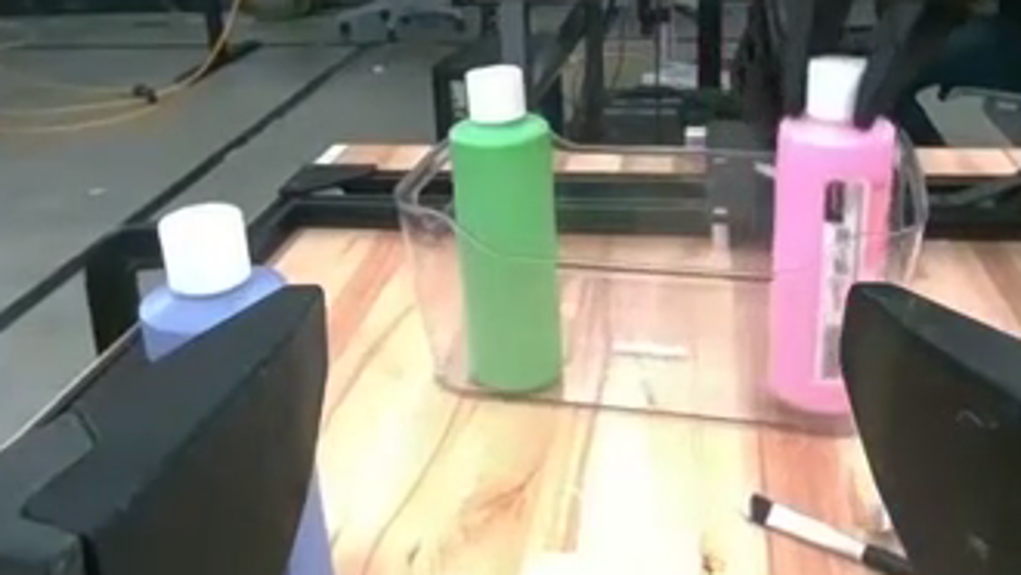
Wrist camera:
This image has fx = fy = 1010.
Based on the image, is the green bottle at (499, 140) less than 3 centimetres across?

Nope

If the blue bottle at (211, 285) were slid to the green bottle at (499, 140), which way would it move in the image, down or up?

Up

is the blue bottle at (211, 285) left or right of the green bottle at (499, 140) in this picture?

Left

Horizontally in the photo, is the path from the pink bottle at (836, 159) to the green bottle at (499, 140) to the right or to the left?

Left

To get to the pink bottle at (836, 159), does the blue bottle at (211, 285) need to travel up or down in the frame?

Up

